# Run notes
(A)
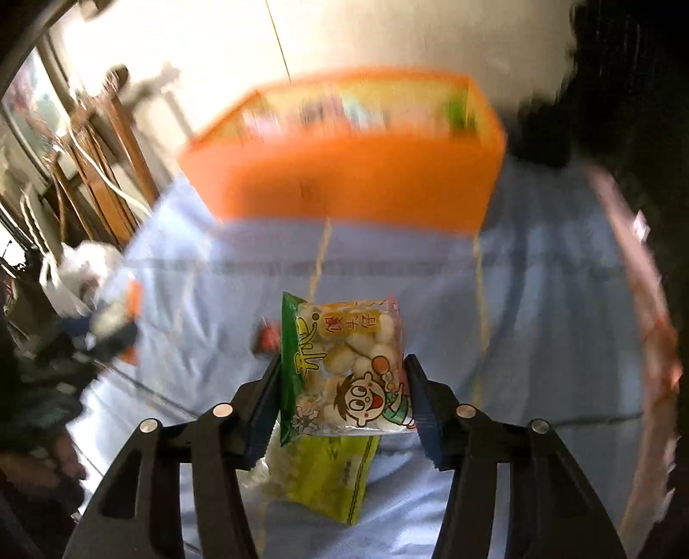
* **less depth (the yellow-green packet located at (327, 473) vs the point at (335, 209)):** The yellow-green packet located at (327, 473)
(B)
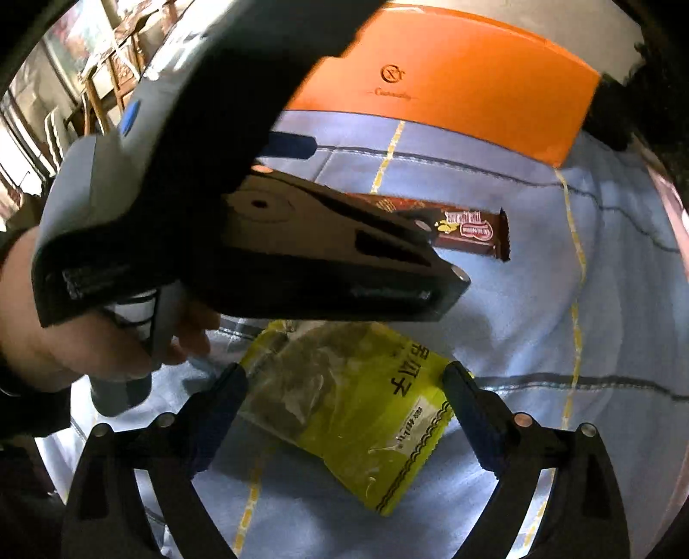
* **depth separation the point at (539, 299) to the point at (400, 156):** 6 cm
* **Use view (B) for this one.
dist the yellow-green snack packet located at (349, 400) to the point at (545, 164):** 26 cm
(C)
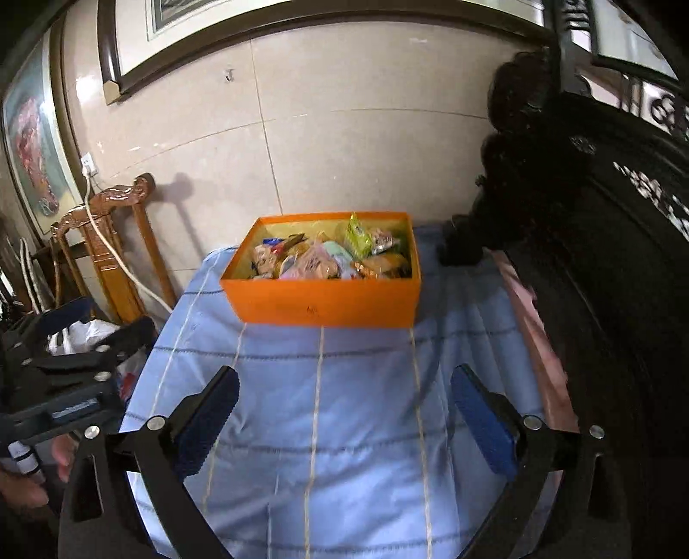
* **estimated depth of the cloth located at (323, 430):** 34 cm
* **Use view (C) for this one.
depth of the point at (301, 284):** 40 cm
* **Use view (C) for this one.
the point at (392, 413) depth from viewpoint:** 35 cm
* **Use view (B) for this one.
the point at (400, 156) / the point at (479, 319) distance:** 14 cm
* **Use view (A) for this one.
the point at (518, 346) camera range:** 19 cm
